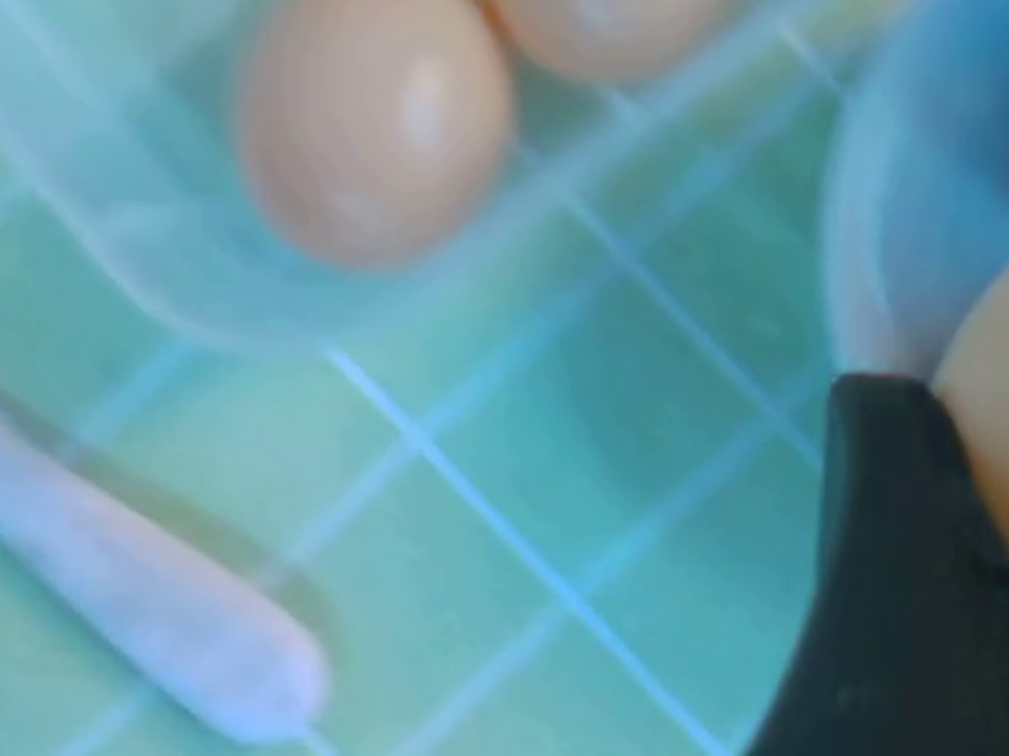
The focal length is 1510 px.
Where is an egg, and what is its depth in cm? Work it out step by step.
Location: (376, 90)
Edge pixels: (252, 190), (490, 31)
Size in pixels = sqrt((490 - 252)**2 + (190 - 31)**2) = 286 px
Actual size ~ 4.4 cm
Depth = focal length * actual size / size in pixels = 1510 * 4.4 / 286 = 23.2 cm
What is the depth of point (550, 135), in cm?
26.9
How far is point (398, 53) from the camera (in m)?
0.23
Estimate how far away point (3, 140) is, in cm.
26.7
